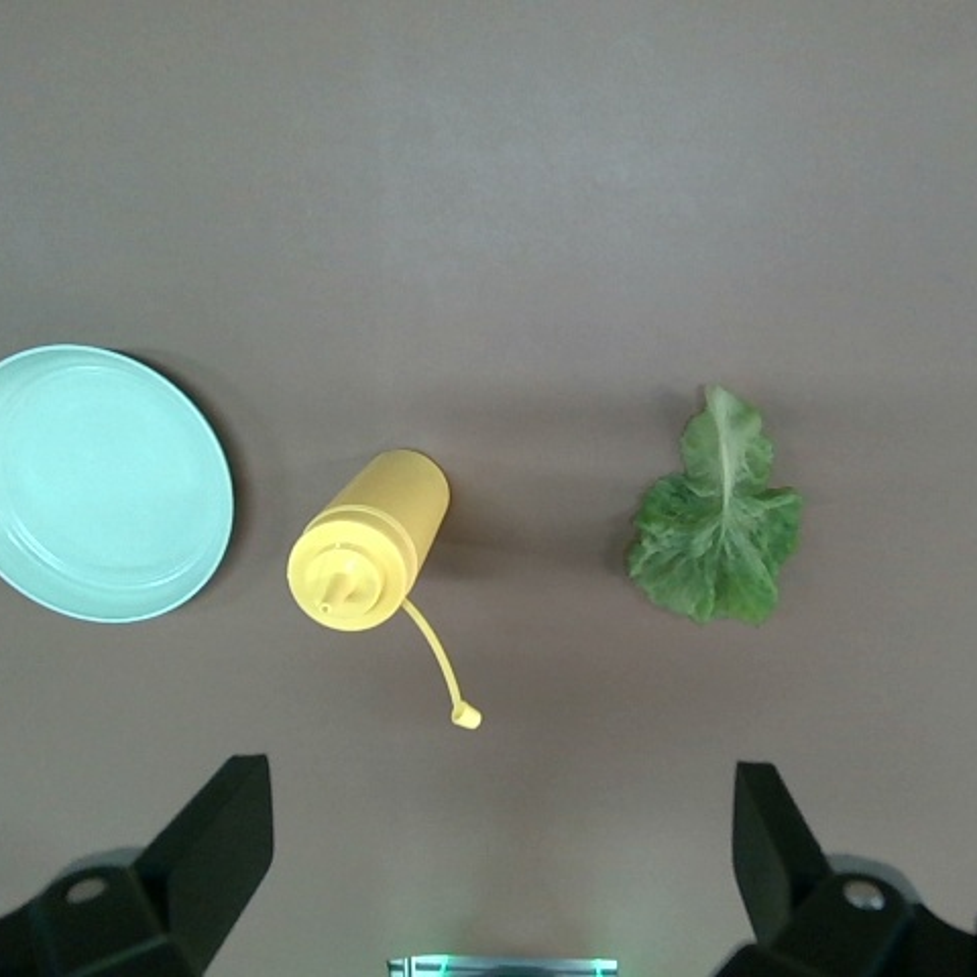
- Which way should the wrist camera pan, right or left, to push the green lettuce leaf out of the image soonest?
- left
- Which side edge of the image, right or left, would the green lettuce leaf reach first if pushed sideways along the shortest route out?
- right
